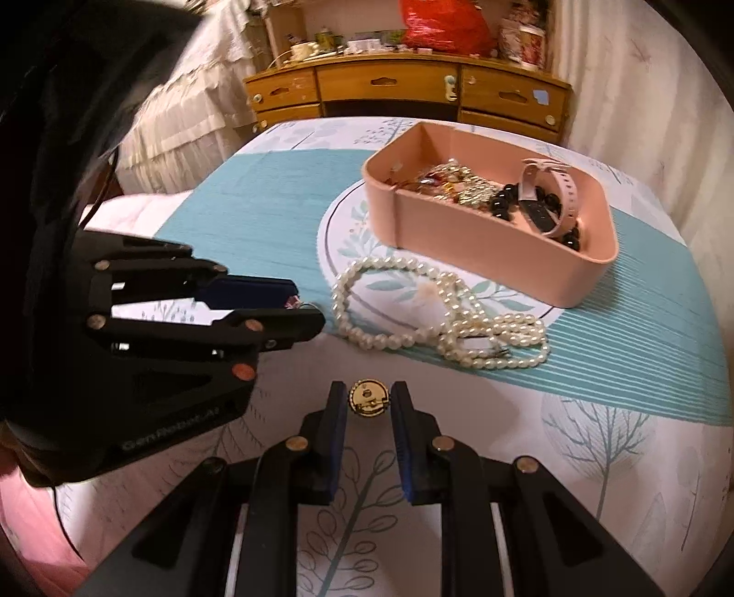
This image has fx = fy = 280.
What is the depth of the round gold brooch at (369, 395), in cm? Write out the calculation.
Actual size ≈ 1.8 cm
Edge pixels: (369, 379), (369, 417)
Size in the image = 417 − 379 = 38 px
Depth = focal length × actual size ÷ size in the image = 280 × 1.8 ÷ 38 = 13.3 cm
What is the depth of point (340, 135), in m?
0.318
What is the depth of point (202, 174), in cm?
111.9
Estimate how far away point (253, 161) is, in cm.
31.2
